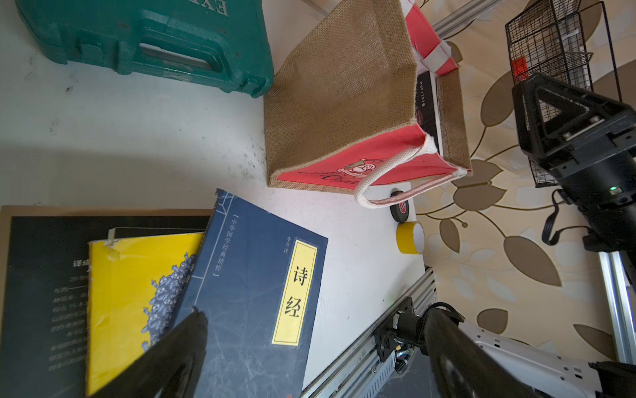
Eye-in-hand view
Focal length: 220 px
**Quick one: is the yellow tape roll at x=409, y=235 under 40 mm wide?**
No.

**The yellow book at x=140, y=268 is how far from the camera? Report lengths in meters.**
Roughly 0.149 m.

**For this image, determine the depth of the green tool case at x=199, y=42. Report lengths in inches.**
Roughly 10.9 in.

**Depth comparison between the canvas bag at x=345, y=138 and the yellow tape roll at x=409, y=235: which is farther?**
The yellow tape roll.

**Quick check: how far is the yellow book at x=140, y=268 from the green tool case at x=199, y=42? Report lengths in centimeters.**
Roughly 26.2 cm.

